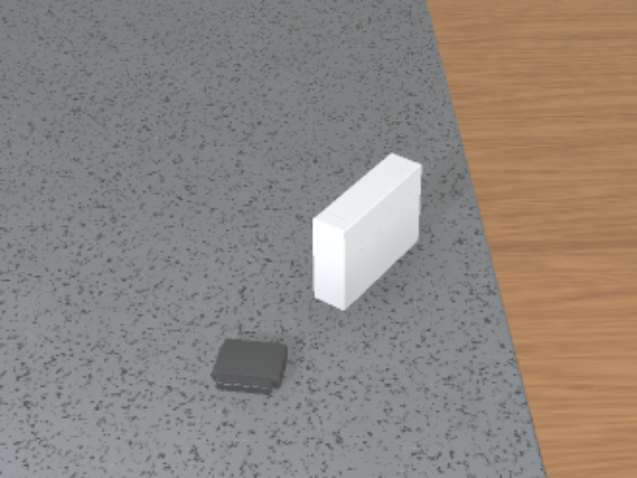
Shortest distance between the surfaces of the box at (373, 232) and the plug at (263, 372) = 4.9 cm
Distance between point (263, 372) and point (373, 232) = 11.1 cm
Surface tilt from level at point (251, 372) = 6 deg
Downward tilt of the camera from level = 38 deg
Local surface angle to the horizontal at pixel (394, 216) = 90 deg
